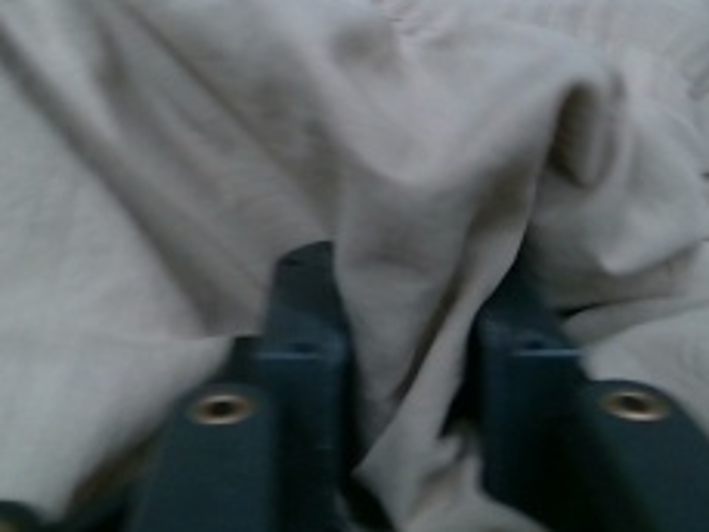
What's the camera depth reading for point (54, 159)?
A: 0.047 m B: 0.126 m C: 0.028 m D: 0.077 m
B: 0.126 m
Of point (32, 406) and point (106, 146), which has the smaller depth?
A: point (106, 146) B: point (32, 406)
B: point (32, 406)
Between point (78, 218) and point (369, 261), which is at greater depth?
A: point (369, 261) B: point (78, 218)
B: point (78, 218)
Does point (369, 134) lie beyond 0.2 m of the camera?
A: No B: Yes
A: No
Distance of point (419, 437) from the lens?
A: 0.083 m B: 0.042 m C: 0.021 m D: 0.167 m
A: 0.083 m
